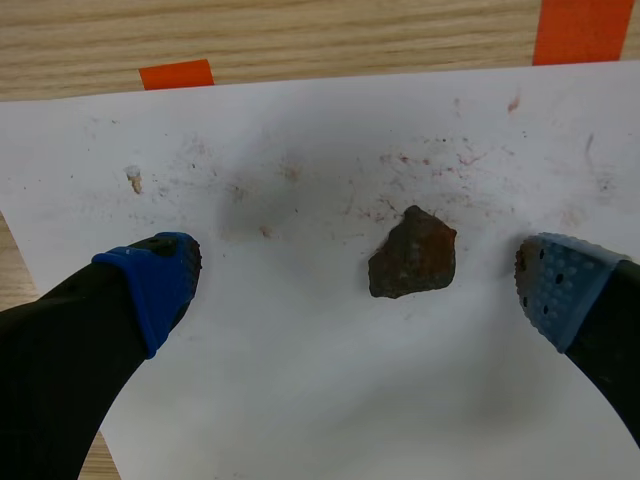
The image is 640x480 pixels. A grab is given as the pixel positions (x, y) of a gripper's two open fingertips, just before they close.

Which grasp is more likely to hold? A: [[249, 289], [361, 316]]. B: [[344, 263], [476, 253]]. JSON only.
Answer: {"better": "B", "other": "misses"}

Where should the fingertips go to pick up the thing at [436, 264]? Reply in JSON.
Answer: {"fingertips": [[328, 269], [493, 233]]}

